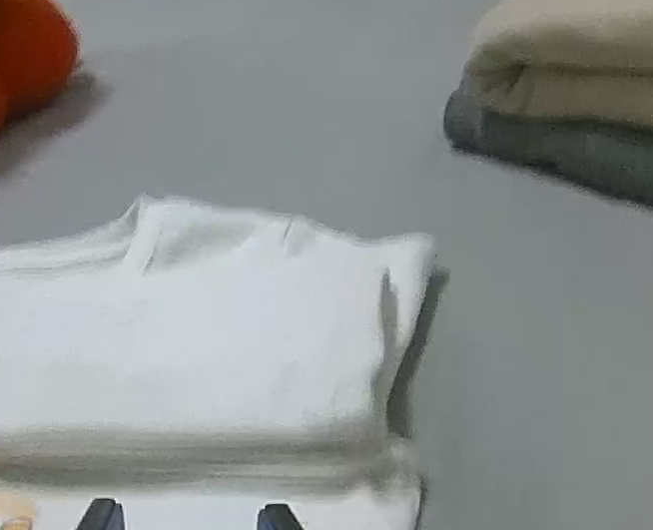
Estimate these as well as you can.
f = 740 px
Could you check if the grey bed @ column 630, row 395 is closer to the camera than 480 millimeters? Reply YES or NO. YES
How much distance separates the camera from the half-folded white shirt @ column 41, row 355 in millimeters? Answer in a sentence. From the look of it, the half-folded white shirt @ column 41, row 355 is 257 millimeters from the camera.
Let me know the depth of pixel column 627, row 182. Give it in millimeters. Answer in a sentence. In this image, the depth of pixel column 627, row 182 is roughly 328 millimeters.
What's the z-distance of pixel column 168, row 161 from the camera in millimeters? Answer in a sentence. Relative to the camera, pixel column 168, row 161 sits at a depth of 430 millimeters.
